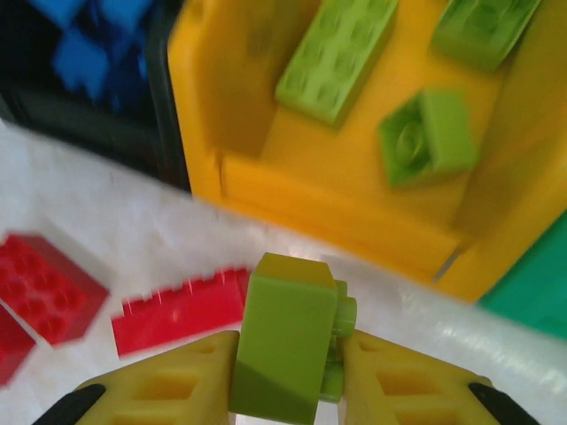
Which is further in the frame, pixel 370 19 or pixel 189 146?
pixel 370 19

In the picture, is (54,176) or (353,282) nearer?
(353,282)

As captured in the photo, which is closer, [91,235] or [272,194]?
[272,194]

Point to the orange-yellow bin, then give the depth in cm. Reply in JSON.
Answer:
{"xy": [266, 181], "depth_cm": 13.4}

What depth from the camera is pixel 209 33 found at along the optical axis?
0.110m

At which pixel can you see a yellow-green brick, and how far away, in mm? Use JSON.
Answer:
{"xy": [283, 341], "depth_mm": 74}

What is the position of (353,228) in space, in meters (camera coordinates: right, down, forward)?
(0.026, 0.005, 0.130)

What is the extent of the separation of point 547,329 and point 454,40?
11.9cm

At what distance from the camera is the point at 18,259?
0.605 ft

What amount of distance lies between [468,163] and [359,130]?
2.20 inches

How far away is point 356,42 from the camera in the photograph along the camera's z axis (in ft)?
0.506

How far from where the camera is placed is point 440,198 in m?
0.159

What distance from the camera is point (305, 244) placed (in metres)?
0.173

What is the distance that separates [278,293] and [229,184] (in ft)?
0.250

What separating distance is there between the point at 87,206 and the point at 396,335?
0.601ft

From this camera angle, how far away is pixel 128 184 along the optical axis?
199 mm

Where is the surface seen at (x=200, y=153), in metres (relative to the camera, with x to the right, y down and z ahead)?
(-0.031, -0.024, 0.132)

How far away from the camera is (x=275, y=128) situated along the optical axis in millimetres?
178

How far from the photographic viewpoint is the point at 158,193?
19.4 cm
